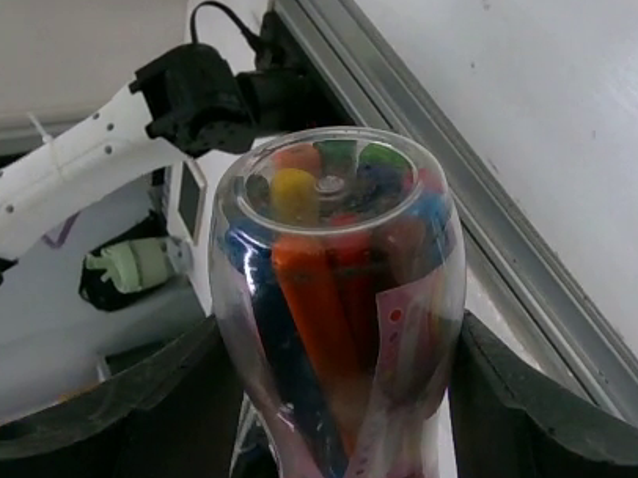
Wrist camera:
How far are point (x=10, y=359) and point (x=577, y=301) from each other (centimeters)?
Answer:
274.3 centimeters
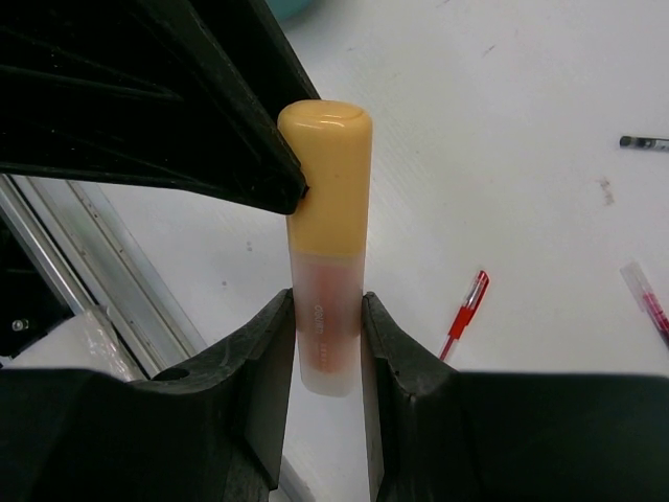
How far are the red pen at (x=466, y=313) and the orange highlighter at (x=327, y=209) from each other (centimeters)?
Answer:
29.5 centimeters
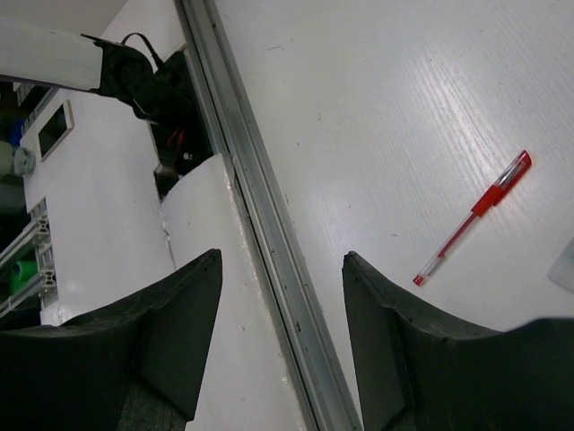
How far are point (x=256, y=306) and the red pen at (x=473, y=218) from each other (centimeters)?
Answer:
26.1 centimeters
